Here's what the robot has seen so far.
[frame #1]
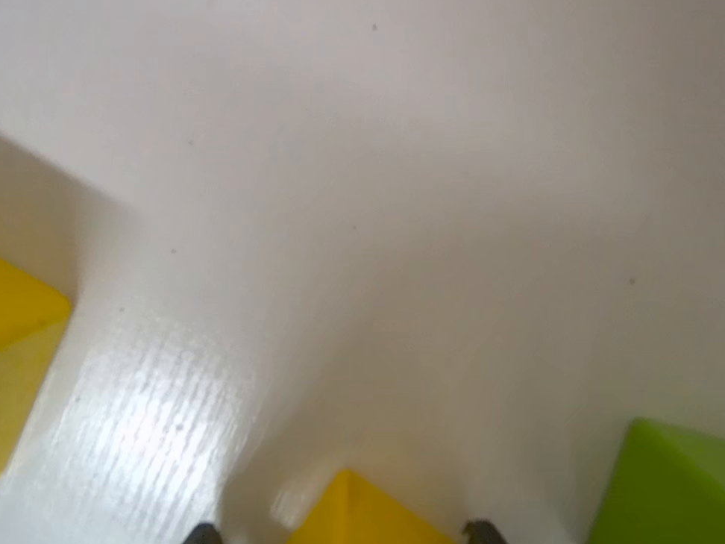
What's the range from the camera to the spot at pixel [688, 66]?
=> 9.2 centimetres
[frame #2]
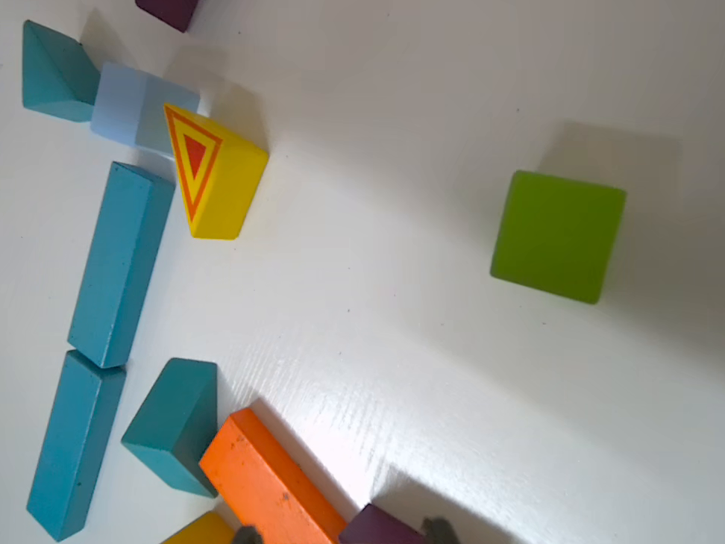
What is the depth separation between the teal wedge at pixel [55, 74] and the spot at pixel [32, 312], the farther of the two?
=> 4.0 centimetres
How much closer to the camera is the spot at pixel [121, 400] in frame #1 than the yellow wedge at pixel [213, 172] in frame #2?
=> 9.7 centimetres
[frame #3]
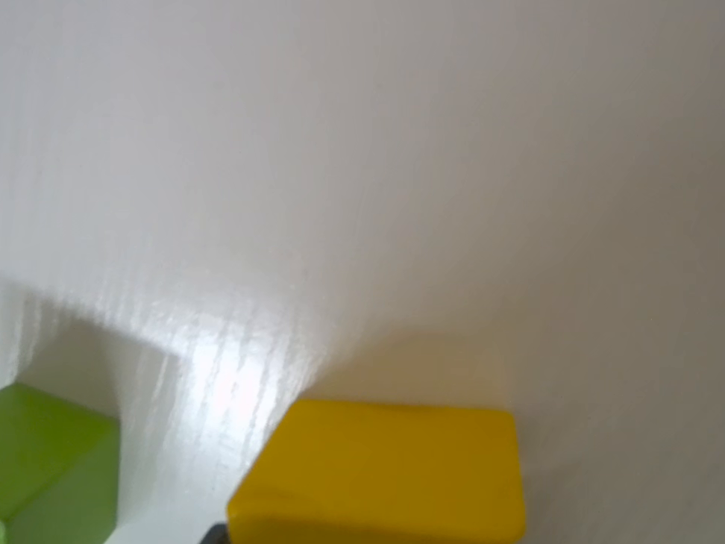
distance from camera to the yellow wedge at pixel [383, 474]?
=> 8.1 centimetres
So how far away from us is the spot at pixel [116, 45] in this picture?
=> 8.5 centimetres
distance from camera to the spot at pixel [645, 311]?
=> 8.6 centimetres
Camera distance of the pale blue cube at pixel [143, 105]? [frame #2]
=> 20.5 centimetres
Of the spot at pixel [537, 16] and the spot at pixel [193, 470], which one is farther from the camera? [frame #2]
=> the spot at pixel [193, 470]
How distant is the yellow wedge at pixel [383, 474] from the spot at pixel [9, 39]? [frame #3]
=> 9.8 centimetres
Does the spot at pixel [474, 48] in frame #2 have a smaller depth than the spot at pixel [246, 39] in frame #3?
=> no
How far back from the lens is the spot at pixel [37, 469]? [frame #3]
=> 9.5 centimetres
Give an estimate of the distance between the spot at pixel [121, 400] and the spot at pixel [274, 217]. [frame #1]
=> 4.5 centimetres
